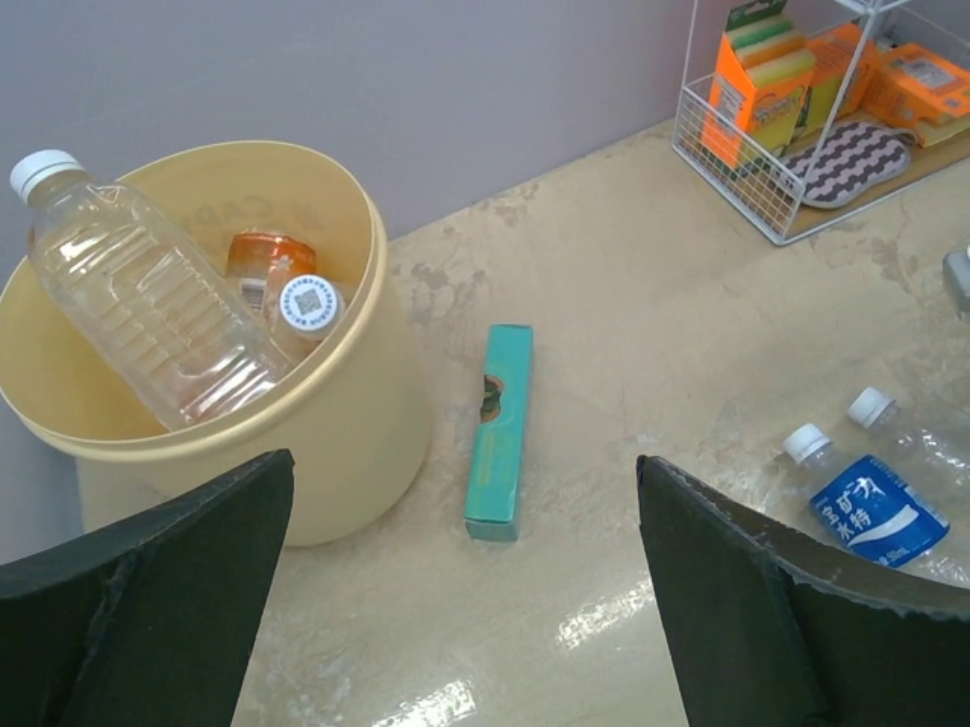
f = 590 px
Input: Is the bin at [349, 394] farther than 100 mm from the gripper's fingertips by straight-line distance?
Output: Yes
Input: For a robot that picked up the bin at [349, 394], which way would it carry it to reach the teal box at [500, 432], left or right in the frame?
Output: Right
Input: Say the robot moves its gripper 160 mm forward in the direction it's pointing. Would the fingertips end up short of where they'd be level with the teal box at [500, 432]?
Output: Yes
